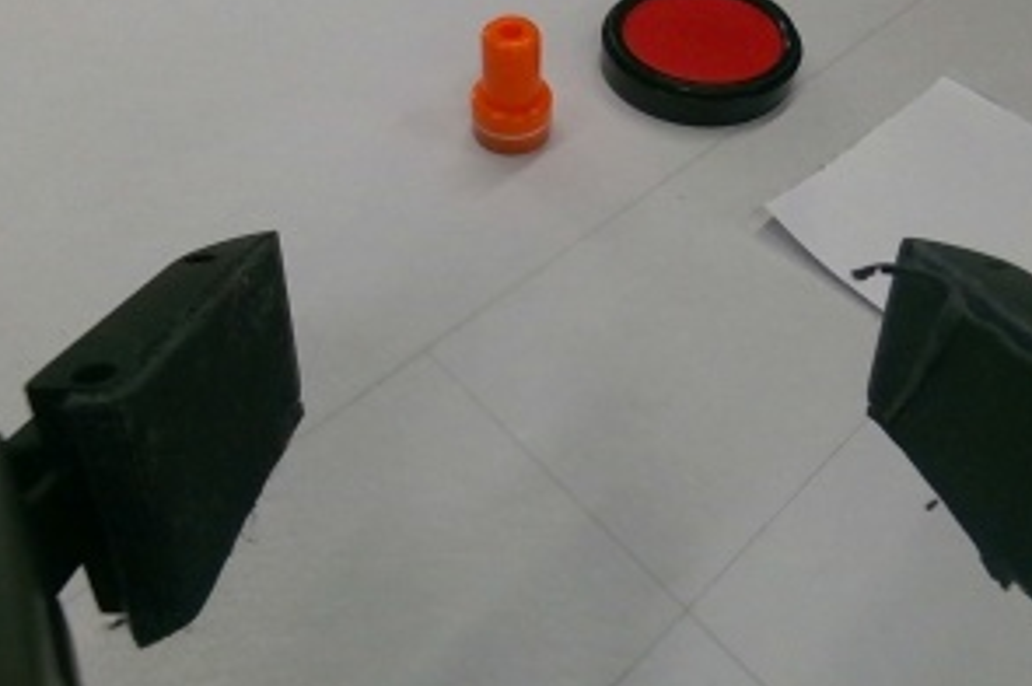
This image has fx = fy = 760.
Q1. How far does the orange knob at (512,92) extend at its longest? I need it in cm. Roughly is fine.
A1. About 4 centimetres.

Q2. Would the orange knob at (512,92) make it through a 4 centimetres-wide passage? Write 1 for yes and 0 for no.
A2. 1

